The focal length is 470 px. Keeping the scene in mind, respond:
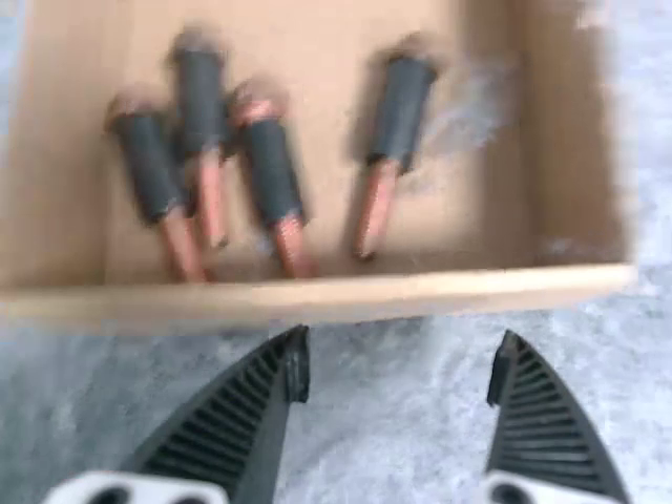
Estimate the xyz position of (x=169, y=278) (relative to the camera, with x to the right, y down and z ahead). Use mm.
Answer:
(-61, 9, 161)

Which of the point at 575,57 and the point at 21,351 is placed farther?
the point at 21,351

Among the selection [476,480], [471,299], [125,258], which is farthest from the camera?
[125,258]

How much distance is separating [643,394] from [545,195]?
0.067 meters

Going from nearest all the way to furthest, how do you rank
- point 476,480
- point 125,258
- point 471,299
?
point 471,299, point 476,480, point 125,258

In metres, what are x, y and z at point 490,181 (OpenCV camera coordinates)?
(0.049, -0.024, 0.161)

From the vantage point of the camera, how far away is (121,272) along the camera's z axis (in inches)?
6.41

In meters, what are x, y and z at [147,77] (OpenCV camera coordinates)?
(-0.075, -0.066, 0.179)

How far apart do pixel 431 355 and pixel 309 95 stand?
0.333ft

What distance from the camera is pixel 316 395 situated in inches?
5.85

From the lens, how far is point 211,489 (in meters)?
0.074

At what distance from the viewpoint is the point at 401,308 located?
12.3cm

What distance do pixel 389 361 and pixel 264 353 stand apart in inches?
2.05

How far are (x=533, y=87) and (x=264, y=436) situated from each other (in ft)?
0.445

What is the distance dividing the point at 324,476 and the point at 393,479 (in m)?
0.021

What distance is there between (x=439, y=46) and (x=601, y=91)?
74 mm

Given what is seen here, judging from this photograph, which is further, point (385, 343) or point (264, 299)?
point (385, 343)

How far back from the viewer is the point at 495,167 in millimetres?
163

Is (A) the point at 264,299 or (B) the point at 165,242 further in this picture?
(B) the point at 165,242

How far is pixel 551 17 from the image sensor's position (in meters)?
0.143

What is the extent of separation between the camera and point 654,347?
146 millimetres

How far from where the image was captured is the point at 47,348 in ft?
0.516

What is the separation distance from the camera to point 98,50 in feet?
0.538
